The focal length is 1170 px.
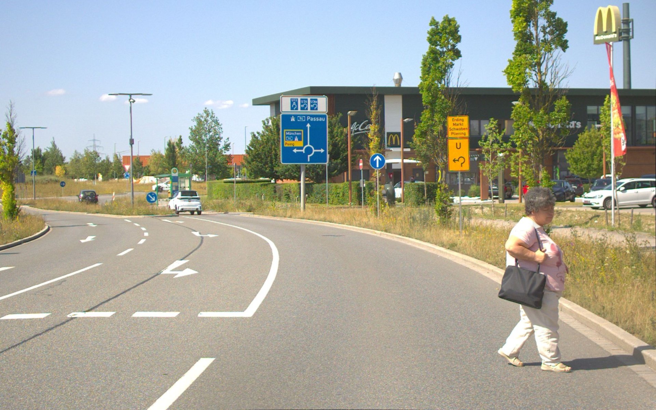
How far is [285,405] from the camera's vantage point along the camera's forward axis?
8.08m

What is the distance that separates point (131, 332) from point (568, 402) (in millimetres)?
5214

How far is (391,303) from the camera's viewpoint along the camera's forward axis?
15025 millimetres

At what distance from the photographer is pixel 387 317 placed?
44.1 ft

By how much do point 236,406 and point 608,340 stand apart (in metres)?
4.81

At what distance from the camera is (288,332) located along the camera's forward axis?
40.2 ft

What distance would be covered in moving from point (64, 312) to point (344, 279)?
610 cm

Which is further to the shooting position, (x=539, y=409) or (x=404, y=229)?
(x=404, y=229)

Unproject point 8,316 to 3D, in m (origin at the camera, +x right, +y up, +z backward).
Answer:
(-3.71, -1.34, -13.69)

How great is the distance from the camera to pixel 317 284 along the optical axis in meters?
17.9

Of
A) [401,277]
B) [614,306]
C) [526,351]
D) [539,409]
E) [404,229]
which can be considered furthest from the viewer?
[404,229]

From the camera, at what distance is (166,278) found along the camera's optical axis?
18.8 meters

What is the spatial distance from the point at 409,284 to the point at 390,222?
69.0 ft

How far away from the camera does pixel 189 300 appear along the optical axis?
15.2m

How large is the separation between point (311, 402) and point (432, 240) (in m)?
22.8

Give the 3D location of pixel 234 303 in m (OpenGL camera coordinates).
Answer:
(-1.15, -1.30, -14.82)

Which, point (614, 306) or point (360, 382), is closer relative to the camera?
point (360, 382)

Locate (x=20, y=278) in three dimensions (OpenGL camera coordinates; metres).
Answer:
(-5.25, -1.34, -20.12)

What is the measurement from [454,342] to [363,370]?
2042 mm

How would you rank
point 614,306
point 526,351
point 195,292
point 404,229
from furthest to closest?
1. point 404,229
2. point 195,292
3. point 614,306
4. point 526,351

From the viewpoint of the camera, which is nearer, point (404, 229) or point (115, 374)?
point (115, 374)

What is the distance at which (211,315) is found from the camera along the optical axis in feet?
44.3

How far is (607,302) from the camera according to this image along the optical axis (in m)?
13.9
